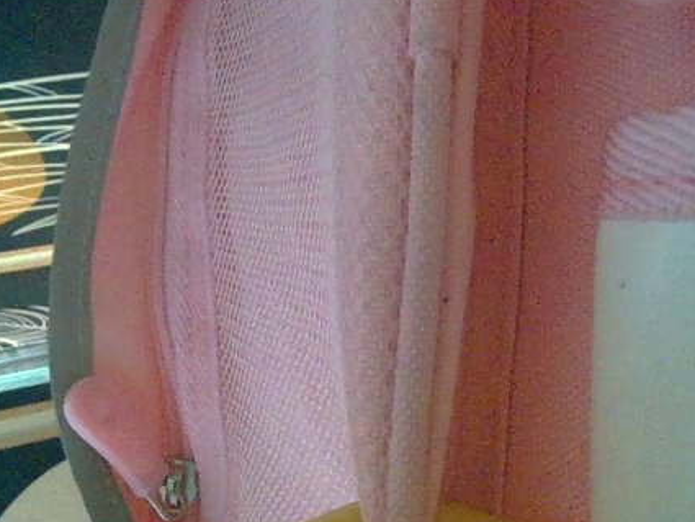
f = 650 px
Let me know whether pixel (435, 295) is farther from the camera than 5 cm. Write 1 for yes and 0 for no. 1
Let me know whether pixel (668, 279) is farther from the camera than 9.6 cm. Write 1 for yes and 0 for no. 0
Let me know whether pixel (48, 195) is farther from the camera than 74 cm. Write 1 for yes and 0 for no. 0
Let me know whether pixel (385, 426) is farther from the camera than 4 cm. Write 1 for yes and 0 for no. 1
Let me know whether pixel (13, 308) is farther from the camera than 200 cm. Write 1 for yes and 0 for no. 0
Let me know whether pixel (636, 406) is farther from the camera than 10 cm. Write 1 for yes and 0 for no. 0
